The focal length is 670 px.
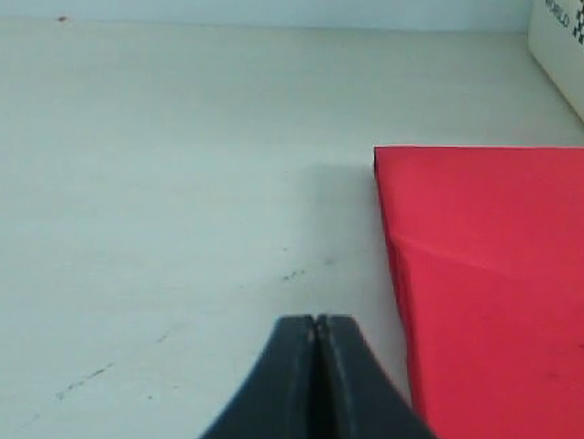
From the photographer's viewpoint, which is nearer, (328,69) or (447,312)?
(447,312)

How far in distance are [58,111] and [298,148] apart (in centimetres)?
18.7

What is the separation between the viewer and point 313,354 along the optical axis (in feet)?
0.33

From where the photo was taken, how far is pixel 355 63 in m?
0.59

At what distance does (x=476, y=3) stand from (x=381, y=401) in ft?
1.99

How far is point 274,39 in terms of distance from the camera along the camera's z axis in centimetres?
62.5

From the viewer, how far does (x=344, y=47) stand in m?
0.61

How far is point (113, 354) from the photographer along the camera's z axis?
0.33m

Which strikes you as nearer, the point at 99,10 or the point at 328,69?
the point at 328,69

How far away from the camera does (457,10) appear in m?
0.63

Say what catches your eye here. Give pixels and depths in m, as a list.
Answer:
- table (124,202): 0.427 m

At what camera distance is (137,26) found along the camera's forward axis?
644 mm

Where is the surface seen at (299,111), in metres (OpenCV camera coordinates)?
(0.006, -0.084, 0.520)

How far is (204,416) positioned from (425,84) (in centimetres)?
35.4

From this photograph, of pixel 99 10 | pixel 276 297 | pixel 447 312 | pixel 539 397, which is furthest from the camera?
pixel 99 10

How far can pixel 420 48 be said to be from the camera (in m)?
0.61

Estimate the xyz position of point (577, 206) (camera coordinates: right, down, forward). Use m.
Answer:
(0.169, -0.008, 0.395)

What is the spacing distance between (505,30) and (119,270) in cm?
45.3
